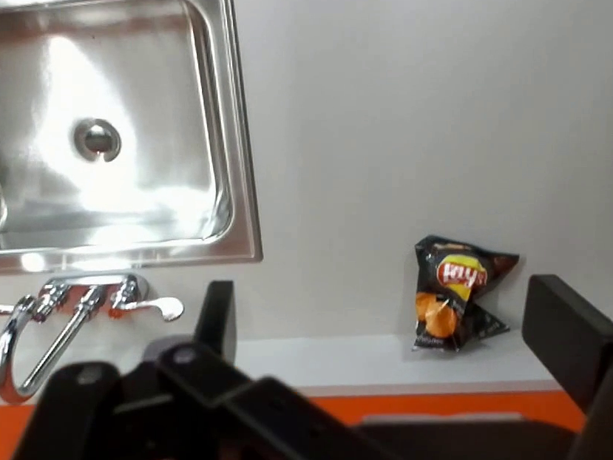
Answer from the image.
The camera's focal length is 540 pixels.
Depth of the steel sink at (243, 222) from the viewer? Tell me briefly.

Around 697 mm.

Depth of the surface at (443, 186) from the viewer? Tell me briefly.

Around 674 mm.

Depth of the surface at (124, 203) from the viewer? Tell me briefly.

Around 787 mm.

